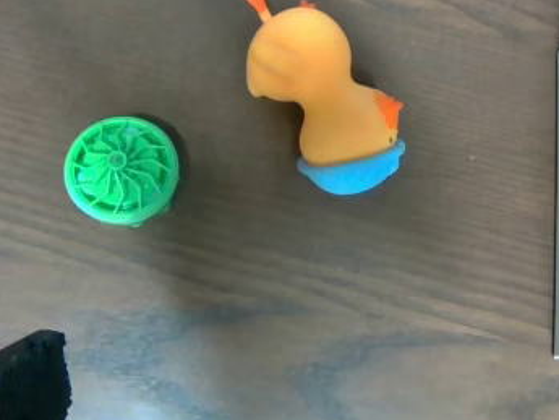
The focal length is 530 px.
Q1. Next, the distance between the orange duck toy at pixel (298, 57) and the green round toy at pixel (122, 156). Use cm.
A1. 9.5 cm

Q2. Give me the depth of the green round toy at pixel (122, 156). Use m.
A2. 0.244 m

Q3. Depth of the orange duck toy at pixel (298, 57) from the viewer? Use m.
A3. 0.250 m

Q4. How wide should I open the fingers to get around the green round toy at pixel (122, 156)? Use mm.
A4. 51 mm

